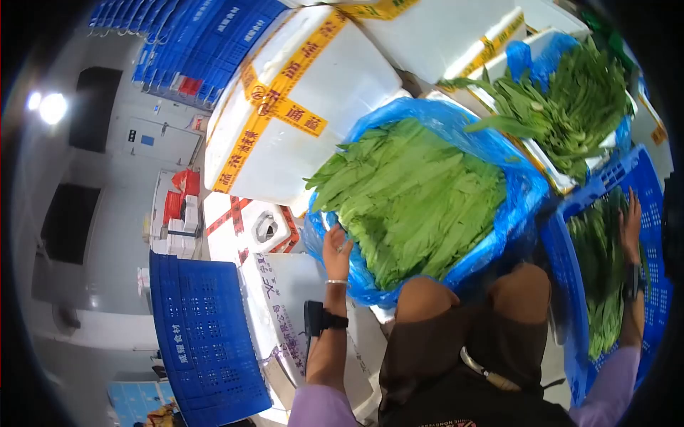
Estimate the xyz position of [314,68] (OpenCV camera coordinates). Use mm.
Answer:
(-73, -373, 414)

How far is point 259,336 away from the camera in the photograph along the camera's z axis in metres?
0.562

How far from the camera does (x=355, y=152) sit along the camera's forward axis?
0.586 metres

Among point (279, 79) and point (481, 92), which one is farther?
point (481, 92)

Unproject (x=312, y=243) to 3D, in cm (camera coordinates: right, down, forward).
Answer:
(-11.6, 5.8, 78.2)

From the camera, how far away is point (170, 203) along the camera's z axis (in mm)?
3254

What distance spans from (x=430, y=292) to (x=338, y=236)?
260mm

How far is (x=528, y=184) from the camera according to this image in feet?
1.224

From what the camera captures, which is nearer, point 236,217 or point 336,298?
point 336,298

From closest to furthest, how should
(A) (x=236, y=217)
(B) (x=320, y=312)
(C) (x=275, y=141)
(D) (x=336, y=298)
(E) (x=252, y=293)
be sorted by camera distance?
(B) (x=320, y=312) < (D) (x=336, y=298) < (C) (x=275, y=141) < (E) (x=252, y=293) < (A) (x=236, y=217)

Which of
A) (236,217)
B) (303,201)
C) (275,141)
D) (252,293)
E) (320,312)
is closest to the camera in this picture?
(320,312)

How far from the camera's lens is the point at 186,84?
1040 millimetres

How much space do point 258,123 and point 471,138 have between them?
52.7 cm

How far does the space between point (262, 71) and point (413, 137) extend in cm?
41.8

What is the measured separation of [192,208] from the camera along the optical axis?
105.98 inches

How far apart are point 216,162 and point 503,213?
0.740 meters

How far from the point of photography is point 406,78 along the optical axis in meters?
0.694

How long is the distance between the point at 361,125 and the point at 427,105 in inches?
7.86

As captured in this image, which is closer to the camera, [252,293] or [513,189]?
[513,189]

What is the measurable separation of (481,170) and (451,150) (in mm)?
102

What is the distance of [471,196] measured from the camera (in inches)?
18.37

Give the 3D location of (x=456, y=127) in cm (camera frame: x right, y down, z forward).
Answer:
(26.4, -23.7, 43.6)

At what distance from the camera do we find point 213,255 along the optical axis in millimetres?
925
